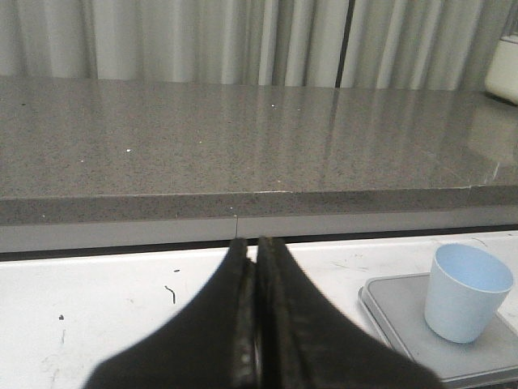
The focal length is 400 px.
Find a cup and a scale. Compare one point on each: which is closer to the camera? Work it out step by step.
Cup: at (456, 315), depth ≈ 39.8 cm
Scale: at (392, 300), depth ≈ 47.0 cm
Compare the depths: 39.8 < 47.0
Closer: cup
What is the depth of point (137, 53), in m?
1.095
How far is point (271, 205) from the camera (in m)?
0.580
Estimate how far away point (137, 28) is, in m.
1.067
